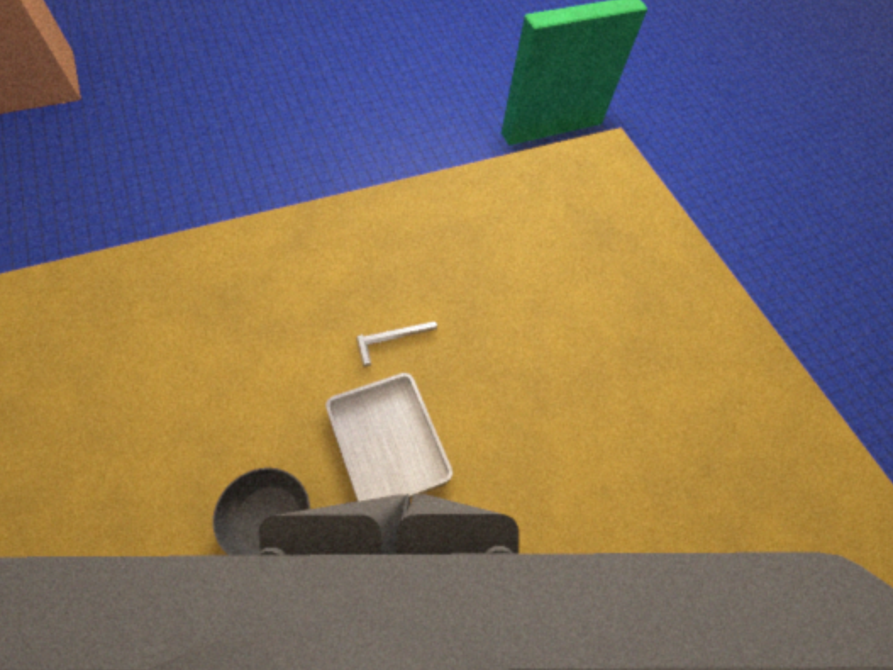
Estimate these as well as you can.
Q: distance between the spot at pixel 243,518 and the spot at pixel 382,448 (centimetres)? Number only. 12.7
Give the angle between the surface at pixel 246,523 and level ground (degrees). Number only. 0
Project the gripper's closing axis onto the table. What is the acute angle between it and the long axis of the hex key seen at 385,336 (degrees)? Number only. 16
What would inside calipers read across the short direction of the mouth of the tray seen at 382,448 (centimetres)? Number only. 7.7
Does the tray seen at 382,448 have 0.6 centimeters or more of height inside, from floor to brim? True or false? true
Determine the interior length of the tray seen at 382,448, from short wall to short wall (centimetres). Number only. 10.3
